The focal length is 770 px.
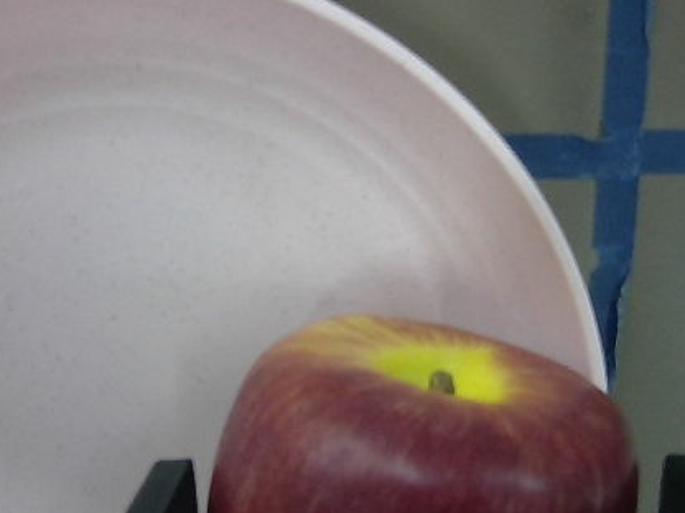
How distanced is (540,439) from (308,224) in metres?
0.07

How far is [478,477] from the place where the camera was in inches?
4.09

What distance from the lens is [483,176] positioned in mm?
143

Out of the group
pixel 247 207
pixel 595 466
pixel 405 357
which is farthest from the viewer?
pixel 247 207

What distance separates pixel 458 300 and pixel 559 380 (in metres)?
0.03

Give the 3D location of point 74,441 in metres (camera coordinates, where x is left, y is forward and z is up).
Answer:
(0.060, 0.172, -0.041)

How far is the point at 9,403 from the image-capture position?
0.17 meters

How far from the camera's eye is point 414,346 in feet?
0.46

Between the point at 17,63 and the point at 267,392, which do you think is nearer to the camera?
the point at 267,392

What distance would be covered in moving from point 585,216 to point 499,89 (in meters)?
0.03

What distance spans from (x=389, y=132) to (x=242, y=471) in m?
0.07

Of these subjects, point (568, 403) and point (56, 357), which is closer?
point (568, 403)

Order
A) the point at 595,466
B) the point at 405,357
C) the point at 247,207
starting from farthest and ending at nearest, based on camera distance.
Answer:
the point at 247,207 → the point at 405,357 → the point at 595,466

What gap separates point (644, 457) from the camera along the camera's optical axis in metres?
0.18

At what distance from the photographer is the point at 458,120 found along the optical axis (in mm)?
138

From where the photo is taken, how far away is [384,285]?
16.5 cm

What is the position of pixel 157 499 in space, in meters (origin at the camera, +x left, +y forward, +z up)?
(0.030, 0.126, -0.040)

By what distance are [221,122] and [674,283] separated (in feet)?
0.35

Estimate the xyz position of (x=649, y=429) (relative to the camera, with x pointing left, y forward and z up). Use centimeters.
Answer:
(-7.4, 18.1, -4.2)

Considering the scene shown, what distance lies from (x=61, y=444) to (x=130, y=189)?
6.0 cm

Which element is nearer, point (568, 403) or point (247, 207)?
point (568, 403)

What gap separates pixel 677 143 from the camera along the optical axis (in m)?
0.17

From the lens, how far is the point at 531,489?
0.10 m
